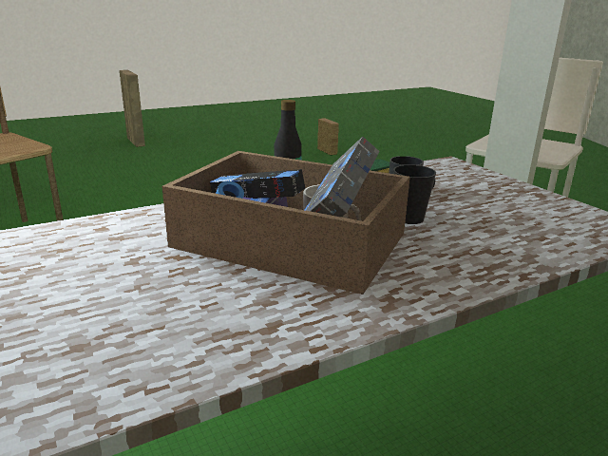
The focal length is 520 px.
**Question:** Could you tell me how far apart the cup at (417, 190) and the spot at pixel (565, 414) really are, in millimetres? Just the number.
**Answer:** 930

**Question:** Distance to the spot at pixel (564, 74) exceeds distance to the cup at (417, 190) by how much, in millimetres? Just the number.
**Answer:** 1389

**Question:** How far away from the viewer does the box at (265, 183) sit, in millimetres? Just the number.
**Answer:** 939

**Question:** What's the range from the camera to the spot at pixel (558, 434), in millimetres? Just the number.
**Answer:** 1425

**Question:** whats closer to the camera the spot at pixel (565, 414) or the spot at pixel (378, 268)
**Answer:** spot at pixel (378, 268)

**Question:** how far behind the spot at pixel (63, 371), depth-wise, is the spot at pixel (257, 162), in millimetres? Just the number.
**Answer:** 465

